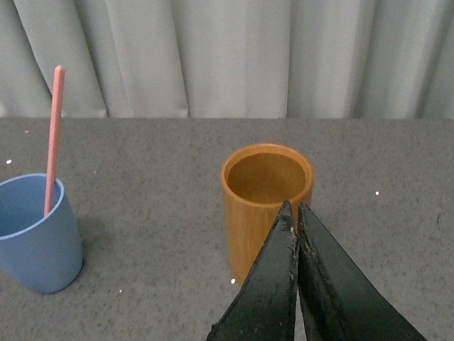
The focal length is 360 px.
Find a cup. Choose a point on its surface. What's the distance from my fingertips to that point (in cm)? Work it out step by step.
Where the fingertips would meet: at (283, 210), depth ≈ 10.0 cm
Cup: at (36, 249), depth ≈ 30.2 cm
Ahead = object depth - fingertip depth = 30.2 - 10.0 = 20.2 cm
Right of the fingertips ≈ -19.4 cm
Down from the fingertips ≈ 7.9 cm
Straight-line distance = √(ahead² + right² + down²) = √(20.2² + (-19.4)² + 7.9²) = 29.1 cm
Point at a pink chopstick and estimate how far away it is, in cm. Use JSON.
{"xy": [60, 72], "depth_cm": 31.2}
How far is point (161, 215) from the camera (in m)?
0.44
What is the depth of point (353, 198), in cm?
46.3
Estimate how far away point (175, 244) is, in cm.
40.5
